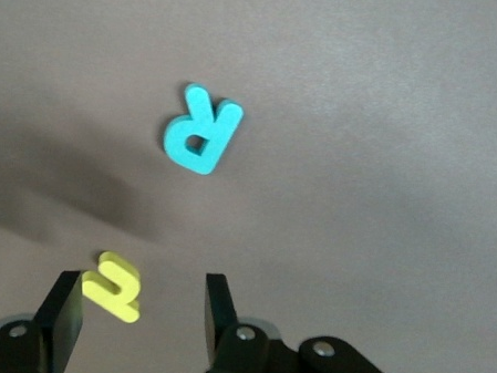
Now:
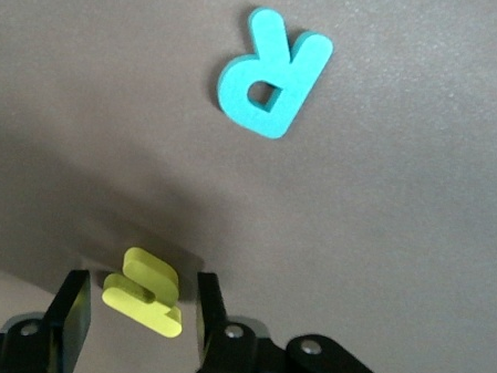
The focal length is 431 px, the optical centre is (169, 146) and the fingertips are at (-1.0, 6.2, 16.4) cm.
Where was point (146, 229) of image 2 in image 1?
[116, 235]
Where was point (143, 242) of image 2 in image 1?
[113, 246]
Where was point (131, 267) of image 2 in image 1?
[105, 266]
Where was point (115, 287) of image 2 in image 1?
[90, 281]
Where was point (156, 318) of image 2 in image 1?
[120, 307]
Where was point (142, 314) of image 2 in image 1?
[110, 303]
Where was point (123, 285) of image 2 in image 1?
[97, 279]
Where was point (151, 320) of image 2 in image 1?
[116, 308]
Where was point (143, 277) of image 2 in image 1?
[113, 274]
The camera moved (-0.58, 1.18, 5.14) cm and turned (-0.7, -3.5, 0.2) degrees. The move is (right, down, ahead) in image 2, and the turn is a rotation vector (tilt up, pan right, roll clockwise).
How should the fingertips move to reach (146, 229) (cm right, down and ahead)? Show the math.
In image 1: (116, 235)
Lens distortion: small
With the camera's turn undone = (116, 235) rotated by (0.7, 3.5, -0.2) degrees = (143, 229)
Disparity in x = 143 - 146 = -3 px, too small to triangulate
Estimated depth ~ 15.3 cm
Right of the camera = (x - centre x) * depth / focal length = (146 - 169) * 15.3 / 431 = -0.8 cm
Down from the camera = (y - centre y) * depth / focal length = (229 - 146) * 15.3 / 431 = 2.9 cm
Offset = (right, down, depth) - fingertips = (-0.8, 2.9, 15.3) - (-1.0, 6.2, 16.4) = (0.2, -3.3, -1.1) cm
Would closing now pinch that exact spot? no
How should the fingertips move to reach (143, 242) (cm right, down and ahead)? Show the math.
In image 1: (113, 246)
Lens distortion: small
With the camera's turn undone = (113, 246) rotated by (0.7, 3.5, -0.2) degrees = (140, 240)
Disparity in x = 140 - 143 = -3 px, too small to triangulate
Estimated depth ~ 15.5 cm
Right of the camera = (x - centre x) * depth / focal length = (143 - 169) * 15.5 / 431 = -0.9 cm
Down from the camera = (y - centre y) * depth / focal length = (242 - 146) * 15.5 / 431 = 3.5 cm
Offset = (right, down, depth) - fingertips = (-0.9, 3.5, 15.5) - (-1.0, 6.2, 16.4) = (0.1, -2.7, -0.9) cm
Would closing now pinch that exact spot? no
